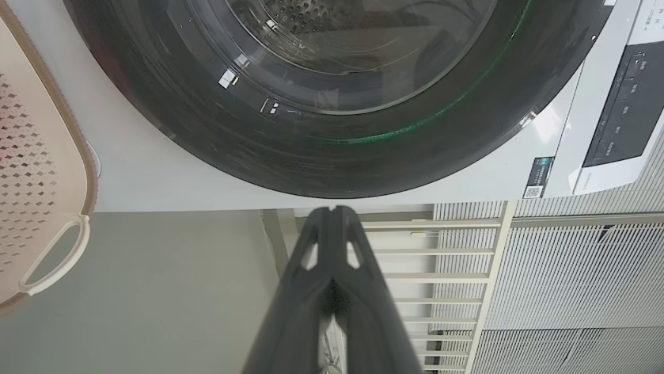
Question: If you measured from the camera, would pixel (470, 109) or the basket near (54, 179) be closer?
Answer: pixel (470, 109)

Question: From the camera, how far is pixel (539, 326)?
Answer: roughly 2233 millimetres

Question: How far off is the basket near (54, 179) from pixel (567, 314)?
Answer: roughly 2437 millimetres

